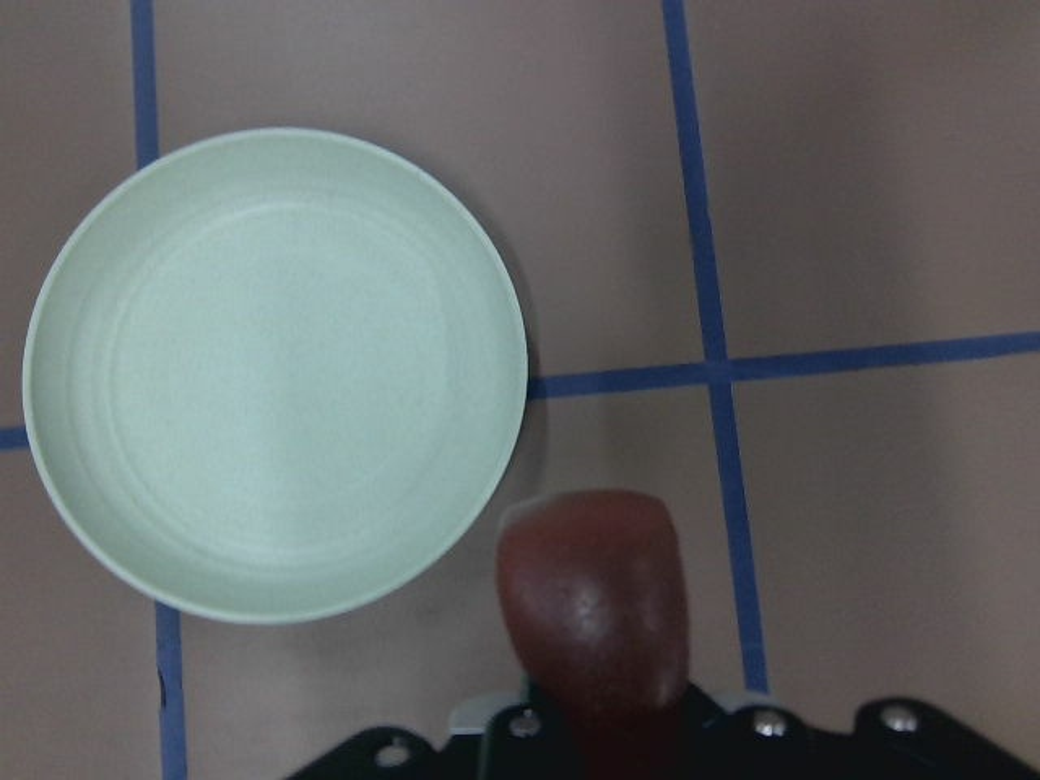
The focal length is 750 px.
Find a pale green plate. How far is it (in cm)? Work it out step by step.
Pixel: (277, 374)
Opposite edges: (23, 375), (525, 375)
Apparent size = 525 - 23 = 502 px
Physical size ≈ 20.0 cm
Depth = focal length × physical size / apparent size = 750 × 20.0 / 502 = 29.9 cm
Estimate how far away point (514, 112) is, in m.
0.337
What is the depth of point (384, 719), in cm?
31.1
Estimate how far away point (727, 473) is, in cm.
32.3
